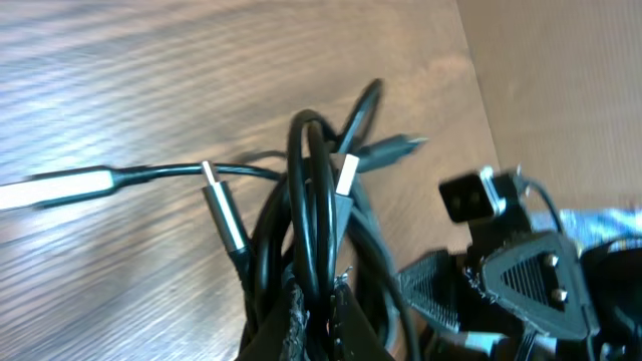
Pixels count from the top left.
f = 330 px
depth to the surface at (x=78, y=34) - 22.1 cm
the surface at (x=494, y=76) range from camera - 75.6 cm
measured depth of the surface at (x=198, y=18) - 28.5 cm
